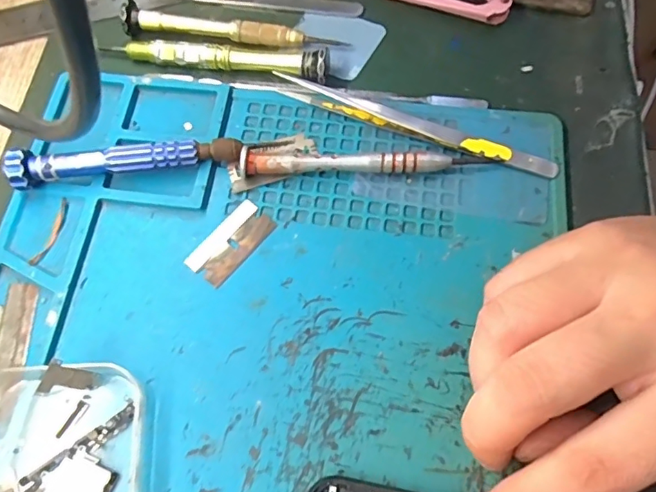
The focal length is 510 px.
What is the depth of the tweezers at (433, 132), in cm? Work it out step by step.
Edges: (276, 75), (558, 170)
Real size across the view ≈ 13.9 cm
Size in the image = sqrt((558 - 276)^2 + (170 - 75)^2) = 298 px
Distance = focal length * real size / size in the image = 510 * 13.9 / 298 = 23.8 cm
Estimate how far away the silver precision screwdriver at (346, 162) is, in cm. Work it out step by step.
Edges: (239, 161), (486, 161)
Real size across the view ≈ 11.2 cm
Size in the image = 486 - 239 = 247 px
Distance = focal length * real size / size in the image = 510 * 11.2 / 247 = 23.1 cm
